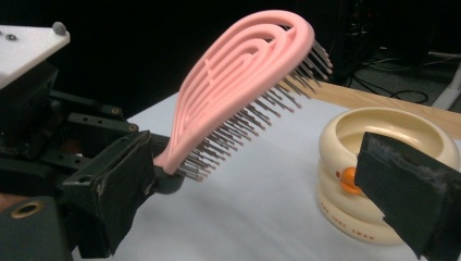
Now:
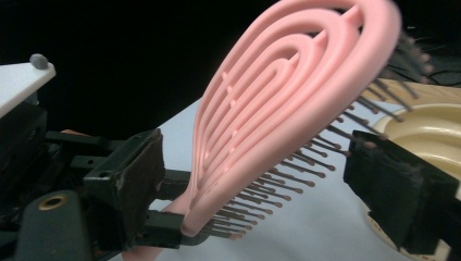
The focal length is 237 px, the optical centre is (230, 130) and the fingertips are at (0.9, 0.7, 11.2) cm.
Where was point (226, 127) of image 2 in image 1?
[204, 97]
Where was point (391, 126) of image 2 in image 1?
[343, 124]
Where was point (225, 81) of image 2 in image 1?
[207, 65]
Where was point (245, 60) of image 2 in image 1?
[223, 52]
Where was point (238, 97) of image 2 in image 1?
[215, 77]
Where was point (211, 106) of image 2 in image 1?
[194, 82]
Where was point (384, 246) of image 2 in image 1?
[329, 224]
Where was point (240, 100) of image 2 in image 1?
[217, 80]
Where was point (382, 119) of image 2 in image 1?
[336, 117]
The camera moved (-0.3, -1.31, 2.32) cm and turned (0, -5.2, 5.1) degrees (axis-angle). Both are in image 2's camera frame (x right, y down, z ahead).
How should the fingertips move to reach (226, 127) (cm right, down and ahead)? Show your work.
Same point in image 1: (204, 97)
Lens distortion: small
Without the rotation = (204, 97) rotated by (0, 5.2, -5.1) degrees = (223, 99)
Parallax in y = 99 - 127 = -28 px
Pixels from centre = 99 - 130 = -31 px
Depth = (focal length * move down - pixels from centre * move ahead) / parallax = (237 * (-1.31) - (-31) * 2.32) / (-28) = (-310.47 - (-71.92)) / (-28) = -238.55 / (-28) = 8.5 cm
Right of the camera = (x - centre x) * depth / focal length = (226 - 230) * 8.5 / 237 = -0.1 cm
Down from the camera = (y - centre y) * depth / focal length = (127 - 130) * 8.5 / 237 = -0.1 cm
From the fingertips = (right, down, depth) - fingertips = (-0.1, -0.1, 8.5) - (0.9, 0.7, 11.2) = (-1.0, -0.8, -2.7) cm
Would closing now pinch that exact spot? maybe
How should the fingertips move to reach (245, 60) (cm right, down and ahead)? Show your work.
Same point in image 1: (223, 52)
Lens distortion: small
Without the rotation = (223, 52) rotated by (0, 5.2, -5.1) degrees = (238, 52)
Parallax in y = 52 - 60 = -8 px, too small to triangulate
Estimated depth ≈ 9.1 cm
Right of the camera = (x - centre x) * depth / focal length = (245 - 230) * 9.1 / 237 = 0.6 cm
Down from the camera = (y - centre y) * depth / focal length = (60 - 130) * 9.1 / 237 = -2.7 cm
From the fingertips = (right, down, depth) - fingertips = (0.6, -2.7, 9.1) - (0.9, 0.7, 11.2) = (-0.3, -3.4, -2.1) cm
Would closing now pinch that exact spot? no
